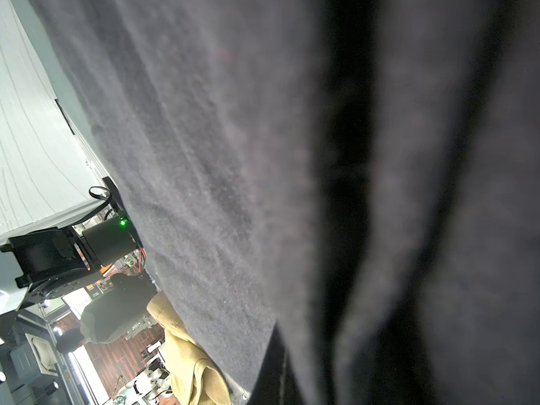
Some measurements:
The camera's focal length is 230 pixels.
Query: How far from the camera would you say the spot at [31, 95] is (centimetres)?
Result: 47.1 cm
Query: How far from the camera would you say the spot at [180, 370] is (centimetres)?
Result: 53.7 cm
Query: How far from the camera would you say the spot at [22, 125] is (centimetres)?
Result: 49.0 cm
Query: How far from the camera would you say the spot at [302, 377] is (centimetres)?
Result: 7.1 cm
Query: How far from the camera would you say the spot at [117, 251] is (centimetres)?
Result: 36.4 cm
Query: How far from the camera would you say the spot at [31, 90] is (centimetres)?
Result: 46.6 cm
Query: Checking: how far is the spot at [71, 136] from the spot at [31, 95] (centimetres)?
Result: 10.7 cm
